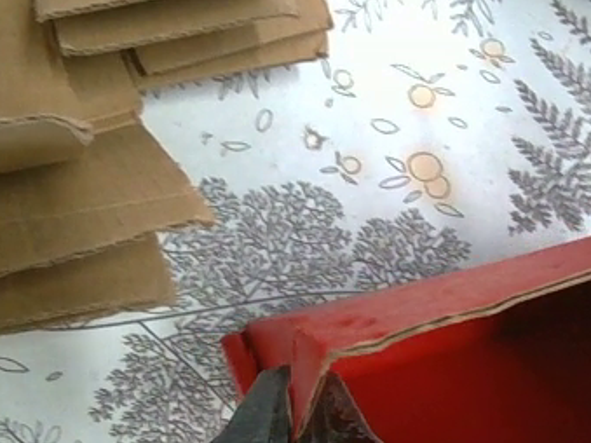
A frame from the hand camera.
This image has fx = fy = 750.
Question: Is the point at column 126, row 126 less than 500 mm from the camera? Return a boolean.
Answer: True

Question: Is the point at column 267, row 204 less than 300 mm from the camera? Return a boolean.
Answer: True

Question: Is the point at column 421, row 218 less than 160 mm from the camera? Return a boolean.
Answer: False

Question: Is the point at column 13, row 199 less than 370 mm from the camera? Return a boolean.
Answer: True

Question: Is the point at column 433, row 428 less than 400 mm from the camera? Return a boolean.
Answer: True

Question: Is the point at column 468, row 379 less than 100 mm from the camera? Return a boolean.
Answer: False

